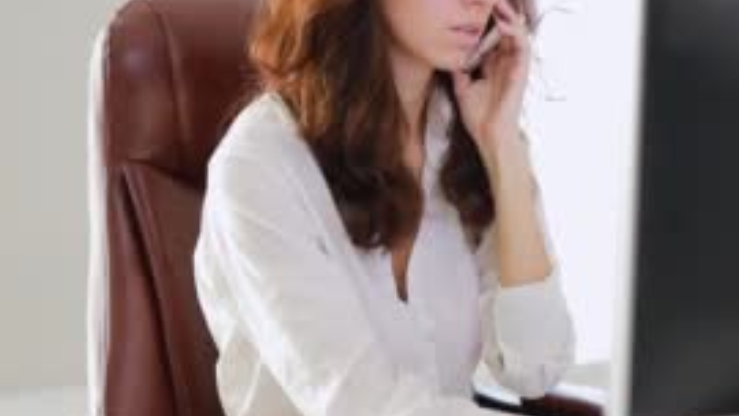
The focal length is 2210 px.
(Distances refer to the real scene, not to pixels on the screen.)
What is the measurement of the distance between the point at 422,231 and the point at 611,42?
1615mm

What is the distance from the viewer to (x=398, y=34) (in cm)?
234

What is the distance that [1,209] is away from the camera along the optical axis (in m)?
3.29

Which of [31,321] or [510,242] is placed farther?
[31,321]

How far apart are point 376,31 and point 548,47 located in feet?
5.15

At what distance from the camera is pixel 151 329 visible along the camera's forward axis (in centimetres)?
242

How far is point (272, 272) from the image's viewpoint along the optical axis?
213cm

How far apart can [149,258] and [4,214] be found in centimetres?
92

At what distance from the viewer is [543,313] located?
2.34 metres

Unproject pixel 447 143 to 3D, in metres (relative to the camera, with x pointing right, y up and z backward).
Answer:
(0.09, 0.07, -2.42)

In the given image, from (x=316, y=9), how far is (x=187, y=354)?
41 cm

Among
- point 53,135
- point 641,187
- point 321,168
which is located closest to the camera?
point 641,187

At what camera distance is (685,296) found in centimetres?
148

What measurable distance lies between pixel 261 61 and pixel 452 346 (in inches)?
14.5

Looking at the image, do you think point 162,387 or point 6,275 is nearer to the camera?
point 162,387

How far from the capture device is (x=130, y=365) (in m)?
2.40

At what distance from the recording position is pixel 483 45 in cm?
239

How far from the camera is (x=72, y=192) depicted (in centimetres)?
334

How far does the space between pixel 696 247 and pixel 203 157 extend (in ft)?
3.51

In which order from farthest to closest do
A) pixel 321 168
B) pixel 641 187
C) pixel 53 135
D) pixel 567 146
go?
pixel 567 146 → pixel 53 135 → pixel 321 168 → pixel 641 187

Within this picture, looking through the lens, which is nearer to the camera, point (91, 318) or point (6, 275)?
point (91, 318)

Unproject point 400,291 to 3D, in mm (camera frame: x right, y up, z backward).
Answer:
(34, -89, -2357)

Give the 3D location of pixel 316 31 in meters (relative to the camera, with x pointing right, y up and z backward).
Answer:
(-0.06, 0.19, -2.33)
